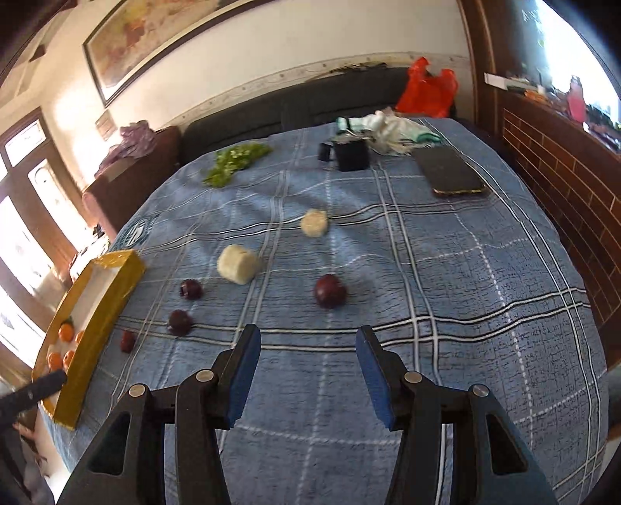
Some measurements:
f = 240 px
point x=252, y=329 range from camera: 0.107 meters.
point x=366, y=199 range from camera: 0.278 meters.
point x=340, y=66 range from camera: 1.113 meters.
